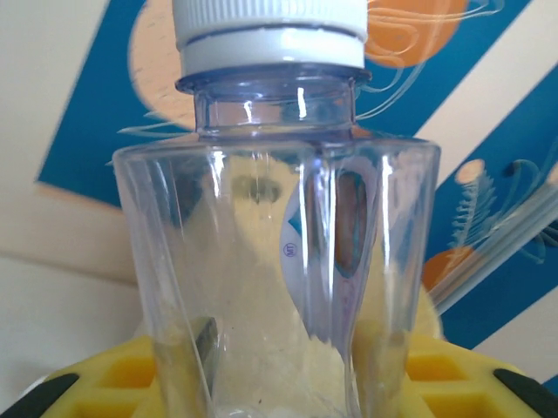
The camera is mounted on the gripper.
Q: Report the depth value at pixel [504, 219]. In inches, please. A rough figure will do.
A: 28in
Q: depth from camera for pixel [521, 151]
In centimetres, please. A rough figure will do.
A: 60cm
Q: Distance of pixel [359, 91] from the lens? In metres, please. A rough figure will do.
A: 0.44m
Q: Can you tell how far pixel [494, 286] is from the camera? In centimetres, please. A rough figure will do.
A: 73cm
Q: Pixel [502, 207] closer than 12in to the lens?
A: No
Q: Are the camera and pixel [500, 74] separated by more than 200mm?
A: Yes
